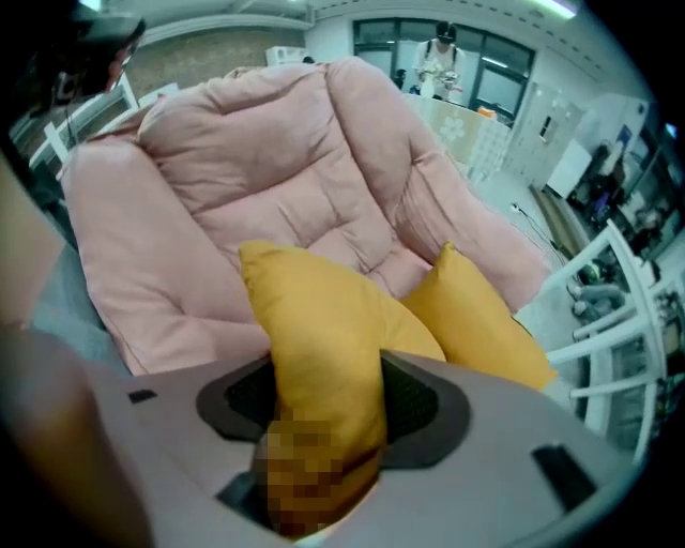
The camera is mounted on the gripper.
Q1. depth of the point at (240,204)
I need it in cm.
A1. 24.0 cm.

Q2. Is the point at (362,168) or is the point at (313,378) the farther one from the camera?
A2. The point at (362,168).

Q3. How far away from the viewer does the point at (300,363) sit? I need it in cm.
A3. 7.1 cm.

